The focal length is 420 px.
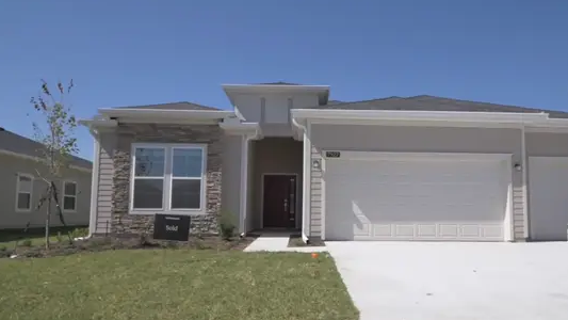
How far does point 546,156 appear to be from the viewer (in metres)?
11.3

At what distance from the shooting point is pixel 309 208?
10912 mm

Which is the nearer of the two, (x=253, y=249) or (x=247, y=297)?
(x=247, y=297)

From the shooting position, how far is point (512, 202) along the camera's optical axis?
427 inches

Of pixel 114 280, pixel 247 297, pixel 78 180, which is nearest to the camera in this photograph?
pixel 247 297

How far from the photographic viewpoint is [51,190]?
10953mm

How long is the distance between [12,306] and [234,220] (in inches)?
280

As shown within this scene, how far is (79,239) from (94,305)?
719 centimetres

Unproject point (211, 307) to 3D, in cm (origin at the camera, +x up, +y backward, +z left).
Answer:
(-167, -477, 81)

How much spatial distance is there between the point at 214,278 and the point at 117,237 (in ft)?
22.7

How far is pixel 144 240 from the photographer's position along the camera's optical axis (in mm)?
10281

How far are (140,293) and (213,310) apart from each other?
130 centimetres

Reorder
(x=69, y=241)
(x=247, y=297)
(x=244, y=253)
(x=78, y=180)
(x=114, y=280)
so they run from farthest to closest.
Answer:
(x=78, y=180)
(x=69, y=241)
(x=244, y=253)
(x=114, y=280)
(x=247, y=297)

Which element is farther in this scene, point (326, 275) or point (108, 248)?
point (108, 248)

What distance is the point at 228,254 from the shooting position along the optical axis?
8504mm

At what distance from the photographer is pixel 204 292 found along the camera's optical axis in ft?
17.8

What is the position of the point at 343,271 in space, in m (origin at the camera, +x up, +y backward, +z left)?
(-1.86, -6.84, -1.00)

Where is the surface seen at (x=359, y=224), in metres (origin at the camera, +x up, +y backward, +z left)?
(-1.74, -11.04, -2.04)

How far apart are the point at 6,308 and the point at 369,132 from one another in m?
8.61

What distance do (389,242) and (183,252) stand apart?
16.7 feet

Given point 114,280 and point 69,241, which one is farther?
point 69,241

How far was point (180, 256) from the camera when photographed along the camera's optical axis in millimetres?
8294

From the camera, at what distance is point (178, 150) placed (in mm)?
12662
